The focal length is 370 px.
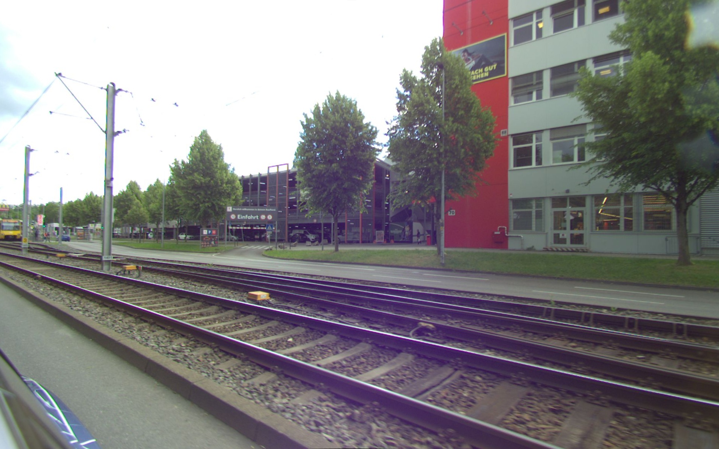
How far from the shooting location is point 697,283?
13738 mm

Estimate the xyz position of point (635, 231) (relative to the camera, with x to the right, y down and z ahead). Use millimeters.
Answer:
(16837, 451, 22363)

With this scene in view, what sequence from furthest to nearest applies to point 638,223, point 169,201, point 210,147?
point 169,201
point 210,147
point 638,223

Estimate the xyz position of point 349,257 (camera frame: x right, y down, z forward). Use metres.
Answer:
(-0.30, 2.32, 25.84)

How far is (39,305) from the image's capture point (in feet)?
24.1

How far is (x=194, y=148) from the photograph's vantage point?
40.4 metres

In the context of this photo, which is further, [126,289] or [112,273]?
[112,273]

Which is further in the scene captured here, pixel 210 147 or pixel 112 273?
pixel 210 147

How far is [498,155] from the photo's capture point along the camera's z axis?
27.3m

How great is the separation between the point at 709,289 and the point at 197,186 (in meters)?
40.0

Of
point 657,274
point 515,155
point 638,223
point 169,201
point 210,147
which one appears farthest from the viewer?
point 169,201

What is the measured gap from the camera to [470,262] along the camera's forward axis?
20.8 m

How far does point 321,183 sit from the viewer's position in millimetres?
26550

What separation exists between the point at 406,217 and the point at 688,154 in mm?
41311

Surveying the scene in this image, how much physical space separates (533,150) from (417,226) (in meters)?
25.4

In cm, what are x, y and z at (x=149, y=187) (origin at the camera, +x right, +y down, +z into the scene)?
(-3563, -606, 6523)

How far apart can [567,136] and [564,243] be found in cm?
740

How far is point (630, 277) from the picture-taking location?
50.0 feet

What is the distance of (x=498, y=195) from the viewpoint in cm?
2723

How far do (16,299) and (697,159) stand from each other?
21.7 metres

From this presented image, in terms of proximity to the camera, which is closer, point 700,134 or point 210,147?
point 700,134

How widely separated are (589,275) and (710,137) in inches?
253

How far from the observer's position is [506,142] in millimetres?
27048
